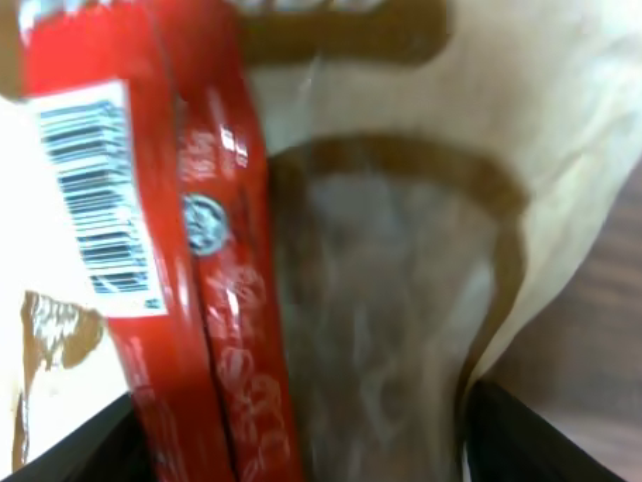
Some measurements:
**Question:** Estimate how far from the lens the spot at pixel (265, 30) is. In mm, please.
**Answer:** 84mm

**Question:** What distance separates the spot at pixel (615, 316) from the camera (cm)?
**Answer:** 9.0cm

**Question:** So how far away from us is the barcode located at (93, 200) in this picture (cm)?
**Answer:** 6.5cm

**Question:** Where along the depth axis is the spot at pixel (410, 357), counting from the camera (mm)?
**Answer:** 84mm

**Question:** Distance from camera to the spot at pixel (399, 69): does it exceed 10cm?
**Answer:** no

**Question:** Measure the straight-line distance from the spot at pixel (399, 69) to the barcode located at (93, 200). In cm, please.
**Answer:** 5.5cm

